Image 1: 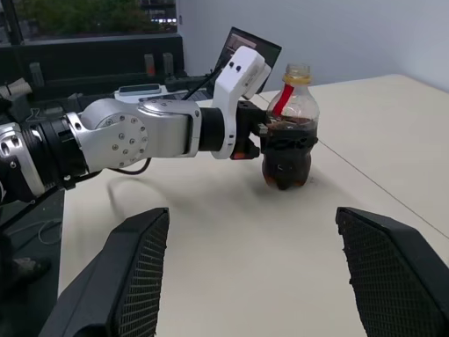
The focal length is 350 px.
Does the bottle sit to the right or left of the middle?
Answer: right
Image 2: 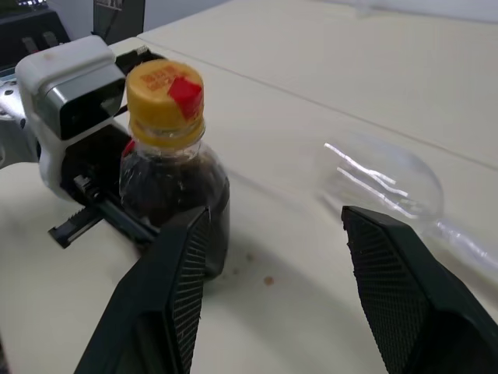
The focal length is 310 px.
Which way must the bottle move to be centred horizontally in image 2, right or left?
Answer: right
